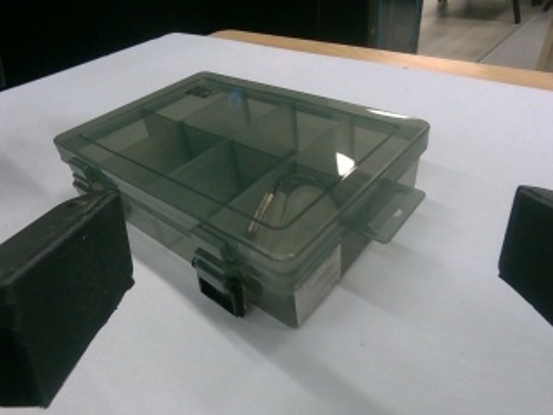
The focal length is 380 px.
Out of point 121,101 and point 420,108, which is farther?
point 121,101

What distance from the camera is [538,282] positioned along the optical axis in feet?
0.256

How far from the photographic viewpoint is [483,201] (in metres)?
0.224

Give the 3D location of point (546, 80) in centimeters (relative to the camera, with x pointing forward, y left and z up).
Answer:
(38.7, -28.7, 13.5)

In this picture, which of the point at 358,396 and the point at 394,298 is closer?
the point at 358,396

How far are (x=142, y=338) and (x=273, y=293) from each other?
68mm

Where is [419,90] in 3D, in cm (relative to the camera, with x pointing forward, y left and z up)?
(35.0, -13.5, 11.0)

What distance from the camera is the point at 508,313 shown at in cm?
16.5

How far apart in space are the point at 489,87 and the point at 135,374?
36.3cm

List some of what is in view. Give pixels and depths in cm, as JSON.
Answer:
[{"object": "box", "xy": [242, 163], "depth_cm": 23.3}]

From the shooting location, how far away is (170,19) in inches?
40.64

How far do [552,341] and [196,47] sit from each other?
20.61 inches

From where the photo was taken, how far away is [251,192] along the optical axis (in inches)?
7.21

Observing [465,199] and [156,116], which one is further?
[156,116]

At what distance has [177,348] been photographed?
0.557 feet

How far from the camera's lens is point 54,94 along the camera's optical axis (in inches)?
17.53

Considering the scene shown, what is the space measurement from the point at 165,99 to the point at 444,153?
0.211m

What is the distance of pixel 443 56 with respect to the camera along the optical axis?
228.2cm
